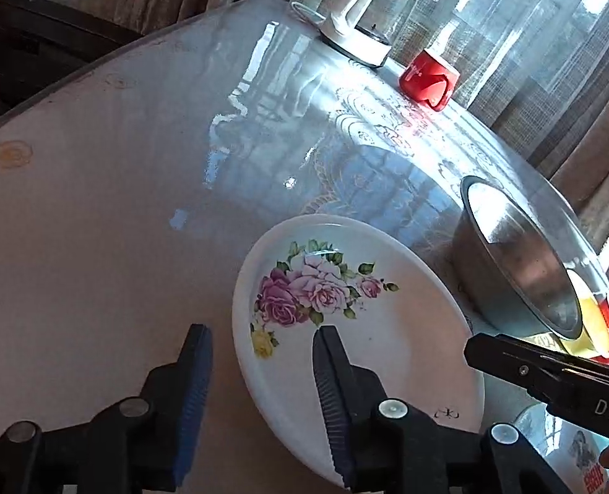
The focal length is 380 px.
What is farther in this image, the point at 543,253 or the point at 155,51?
the point at 543,253

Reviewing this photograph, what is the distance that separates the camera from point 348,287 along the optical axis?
0.218 meters

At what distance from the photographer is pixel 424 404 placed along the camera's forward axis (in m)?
0.189

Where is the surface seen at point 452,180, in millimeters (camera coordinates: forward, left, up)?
(445, -185, 80)

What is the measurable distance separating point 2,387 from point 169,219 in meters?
0.122

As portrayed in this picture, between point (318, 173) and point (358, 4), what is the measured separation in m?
0.416

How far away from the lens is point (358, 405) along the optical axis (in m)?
0.083

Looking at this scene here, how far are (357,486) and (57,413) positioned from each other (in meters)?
0.110

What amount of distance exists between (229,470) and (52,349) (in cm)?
8.5

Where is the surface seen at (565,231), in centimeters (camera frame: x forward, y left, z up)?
(66.2, -55.2, 2.7)

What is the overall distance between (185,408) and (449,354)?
0.584 feet

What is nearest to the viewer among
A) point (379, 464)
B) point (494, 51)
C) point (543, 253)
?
point (379, 464)

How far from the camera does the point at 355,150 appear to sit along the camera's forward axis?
358 mm

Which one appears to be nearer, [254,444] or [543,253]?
[254,444]

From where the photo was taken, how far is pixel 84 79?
0.233 m

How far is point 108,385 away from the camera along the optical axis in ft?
0.416

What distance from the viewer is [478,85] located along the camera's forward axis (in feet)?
3.262

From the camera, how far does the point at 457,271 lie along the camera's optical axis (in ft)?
0.991

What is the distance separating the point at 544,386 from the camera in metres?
0.138

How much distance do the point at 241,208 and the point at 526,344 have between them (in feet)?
0.595

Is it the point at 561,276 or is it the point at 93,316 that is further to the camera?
the point at 561,276

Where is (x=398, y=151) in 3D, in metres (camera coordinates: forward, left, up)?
(0.416, -0.109, 0.108)

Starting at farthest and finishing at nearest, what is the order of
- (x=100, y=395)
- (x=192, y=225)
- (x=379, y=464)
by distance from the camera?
(x=192, y=225), (x=100, y=395), (x=379, y=464)
